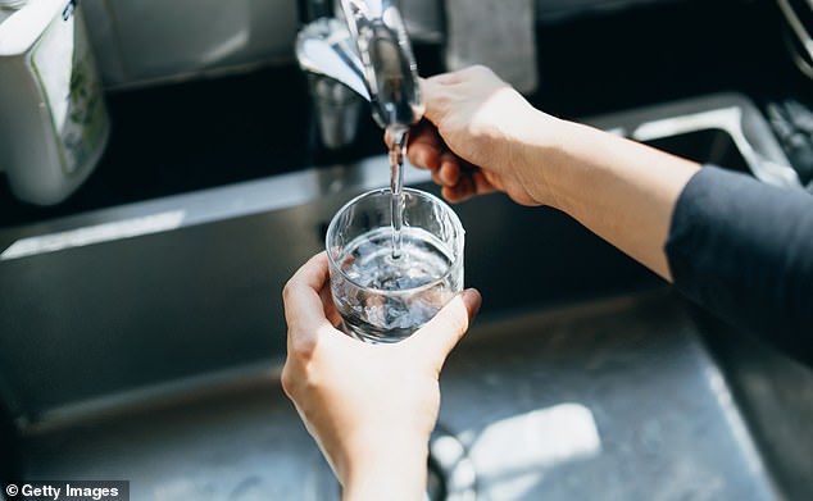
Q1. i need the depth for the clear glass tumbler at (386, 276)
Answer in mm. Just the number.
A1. 716

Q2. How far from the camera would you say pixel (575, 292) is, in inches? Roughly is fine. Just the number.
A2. 37

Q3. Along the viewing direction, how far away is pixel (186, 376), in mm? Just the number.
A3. 891

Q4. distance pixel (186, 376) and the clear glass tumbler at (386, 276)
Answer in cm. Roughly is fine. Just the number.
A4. 23

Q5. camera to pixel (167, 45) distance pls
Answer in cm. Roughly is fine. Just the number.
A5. 88

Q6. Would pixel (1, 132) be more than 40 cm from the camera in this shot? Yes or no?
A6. Yes

